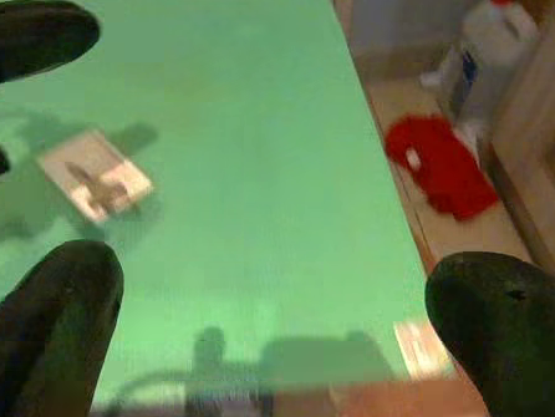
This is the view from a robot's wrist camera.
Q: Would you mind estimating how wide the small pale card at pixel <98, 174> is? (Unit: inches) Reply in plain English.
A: 2.0 in, roughly.
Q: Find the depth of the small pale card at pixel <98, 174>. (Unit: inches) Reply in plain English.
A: 13.8 in, roughly.
